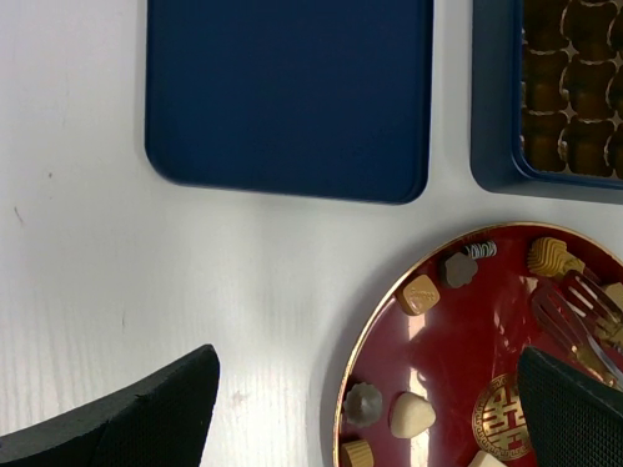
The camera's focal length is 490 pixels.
- To push the square dark-blue tin located at (x=594, y=89) off the farther of the photo's left and right edges, which side of it do I poke, left or right?
- Right.
- Is there more horizontal room between the square dark-blue tin located at (x=594, y=89) and the right edge of the photo than between it and the left edge?
- No.
- Moving the red plate located at (x=453, y=355) away from the photo's centre by pushing: which side is the pusher on, left or right?
- Left.
- From the camera's point of view, which way should the gripper move to get away from the blue lid, right or left?
- Right.
